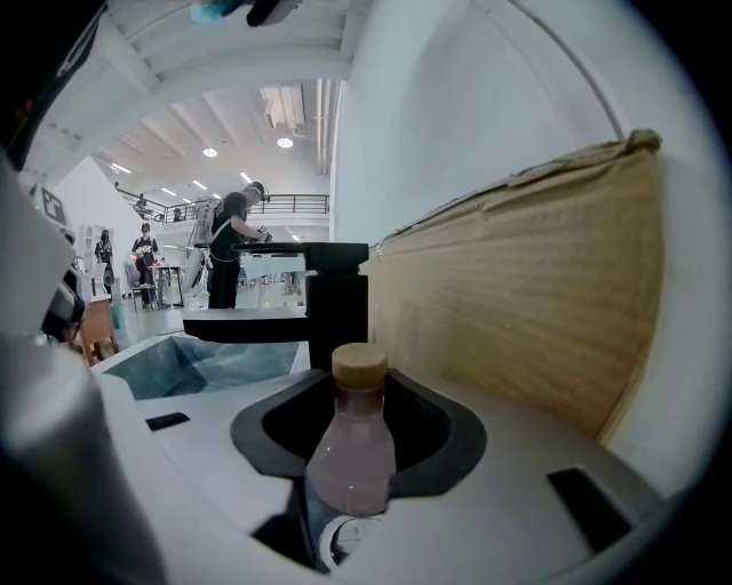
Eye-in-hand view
Is the surface at [252, 176] in front of the surface at [503, 345], as seen from the camera?
1: No 2: Yes
Answer: 1
Which one is closer up, the surface at [373, 309] or the surface at [459, 248]?
1: the surface at [373, 309] 2: the surface at [459, 248]
Answer: 2
Need depth of the surface at [507, 393] from the camera.
1: 0.062 meters 2: 0.128 meters 3: 0.265 meters
Answer: 1
How far away does the surface at [517, 208] sit from the point where this was shot?
1: 0.114 meters 2: 0.018 meters 3: 0.062 meters 4: 0.034 meters
Answer: 3
Give me the depth of the surface at [491, 291].
1: 0.017 meters 2: 0.081 meters 3: 0.038 meters 4: 0.008 meters
Answer: 2
Based on this photo, what's the distance between the surface at [459, 248] and the surface at [491, 291]?
1: 0.039 meters 2: 0.073 meters
Answer: 1
